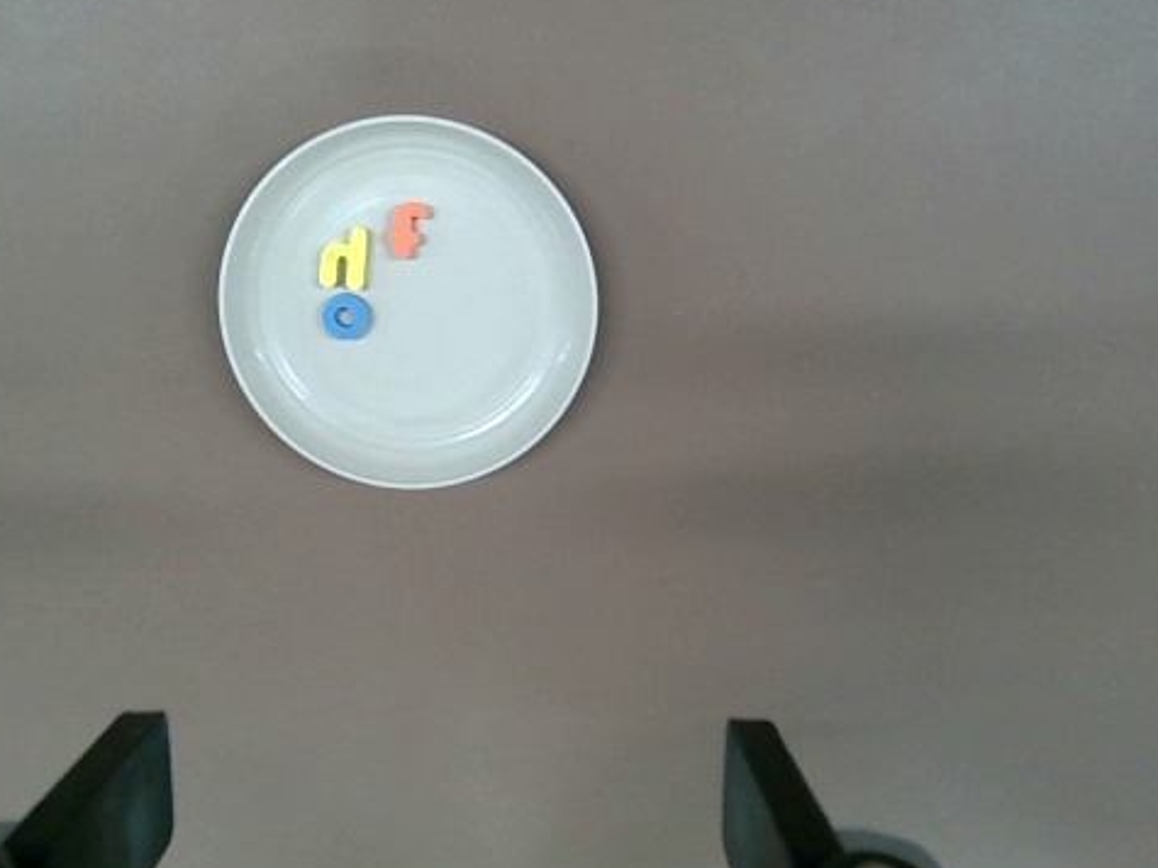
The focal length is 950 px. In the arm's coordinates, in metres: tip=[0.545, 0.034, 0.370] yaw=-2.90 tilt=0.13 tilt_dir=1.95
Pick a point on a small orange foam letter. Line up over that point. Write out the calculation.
Small orange foam letter: pixel (401, 235)
Going straight down, the gripper lands at: (479, 343)
Error right in the picture: about -0.039 m
Error up in the picture: about 0.061 m
Picture right, in the arm's axes = (cos(yaw), sin(yaw)) = (cos(-2.90), sin(-2.90)) = (-0.971, -0.239)
Picture up, in the arm's axes = (-sin(yaw), cos(yaw)) = (0.239, -0.971)
Move = error right * picture right + error up * picture up = -0.039 * (-0.971, -0.239) + 0.061 * (0.239, -0.971) = (0.052, -0.050) m
Target = tip + move = (0.545, 0.034) + (0.052, -0.050) = (0.597, -0.016) m
Distance to move = sqrt(0.052^2 + (-0.050)^2) = 0.072 m
Lined up to begin with (within 0.02 m)? 0.072 >= 0.02, so no
